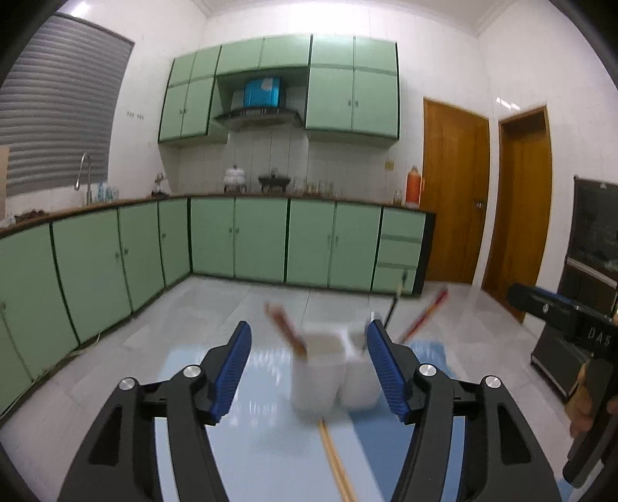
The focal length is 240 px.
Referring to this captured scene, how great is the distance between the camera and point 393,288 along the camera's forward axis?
75.92 inches

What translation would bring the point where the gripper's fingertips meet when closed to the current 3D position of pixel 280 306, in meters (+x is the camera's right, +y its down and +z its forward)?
(-0.208, 0.285, 1.589)

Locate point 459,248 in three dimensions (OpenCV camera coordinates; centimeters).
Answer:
(169.4, -16.0, 228.7)

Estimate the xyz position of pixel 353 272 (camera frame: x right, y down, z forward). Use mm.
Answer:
(365, 84, 1928)

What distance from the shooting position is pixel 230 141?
2215 millimetres

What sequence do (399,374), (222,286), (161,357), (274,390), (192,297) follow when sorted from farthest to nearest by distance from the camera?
(222,286) > (192,297) > (161,357) > (274,390) > (399,374)

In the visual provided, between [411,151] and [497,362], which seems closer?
[497,362]

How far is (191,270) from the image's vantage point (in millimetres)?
2098

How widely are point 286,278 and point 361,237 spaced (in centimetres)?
70.9

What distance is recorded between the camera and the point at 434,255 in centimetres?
234.4

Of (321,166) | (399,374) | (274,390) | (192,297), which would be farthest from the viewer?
(321,166)

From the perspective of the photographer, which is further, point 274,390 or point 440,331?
point 440,331

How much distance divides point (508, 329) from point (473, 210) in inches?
53.96

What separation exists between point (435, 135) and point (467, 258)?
142.3 cm

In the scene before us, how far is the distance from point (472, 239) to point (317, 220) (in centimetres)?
184.7

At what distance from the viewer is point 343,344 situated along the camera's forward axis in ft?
1.01

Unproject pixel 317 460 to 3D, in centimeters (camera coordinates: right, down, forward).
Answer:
(1.1, 25.9, 23.0)

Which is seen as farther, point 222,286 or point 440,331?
point 222,286

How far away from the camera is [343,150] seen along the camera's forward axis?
7.020 feet

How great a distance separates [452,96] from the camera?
1.78m

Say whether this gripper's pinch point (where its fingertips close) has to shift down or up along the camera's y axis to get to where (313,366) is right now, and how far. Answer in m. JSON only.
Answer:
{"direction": "down", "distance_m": 0.093}

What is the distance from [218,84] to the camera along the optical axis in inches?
68.03

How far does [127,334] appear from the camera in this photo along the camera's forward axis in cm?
110.1

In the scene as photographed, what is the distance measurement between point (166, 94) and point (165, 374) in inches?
106.45

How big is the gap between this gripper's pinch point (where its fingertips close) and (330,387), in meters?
0.21

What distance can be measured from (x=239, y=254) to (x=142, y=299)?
916mm

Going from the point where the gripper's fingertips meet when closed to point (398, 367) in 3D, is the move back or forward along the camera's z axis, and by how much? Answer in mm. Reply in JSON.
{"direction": "back", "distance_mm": 51}
